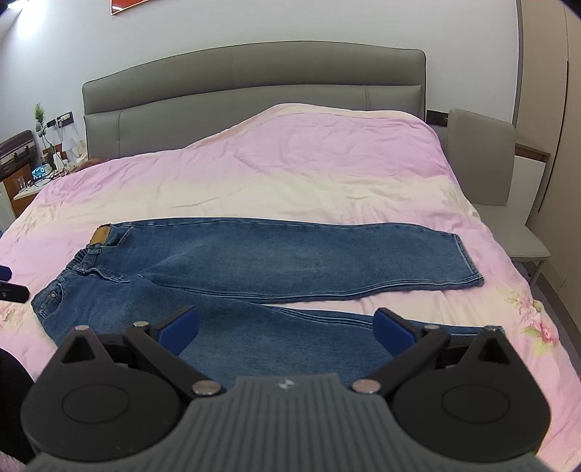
**Question:** Along the viewing direction, how far away is point <326, 62>? [inches]
**Answer:** roughly 42.0 inches

**Question:** Give me the range from the camera to point <398, 78>. [inches]
**Answer:** roughly 42.9 inches

**Question:** In three-dimensional space, how far apart are point <383, 157> and point <153, 273>? [inches]
**Answer:** roughly 30.9 inches

**Question:** How far from point <196, 207> is point <398, 78>? [inches]
**Answer:** roughly 45.5 inches

**Question:** How far are point <334, 33> and point <334, 273> from each other? [inches]
**Answer:** roughly 51.3 inches

**Question:** please estimate depth for point <383, 157>
[inches]
**Answer:** roughly 33.6 inches

**Question:** How far does the camera sit from point <153, 273>? [inches]
**Answer:** roughly 18.8 inches

**Question:** I want to know how far point <334, 273> is from the camera. [inches]
**Answer:** roughly 19.3 inches

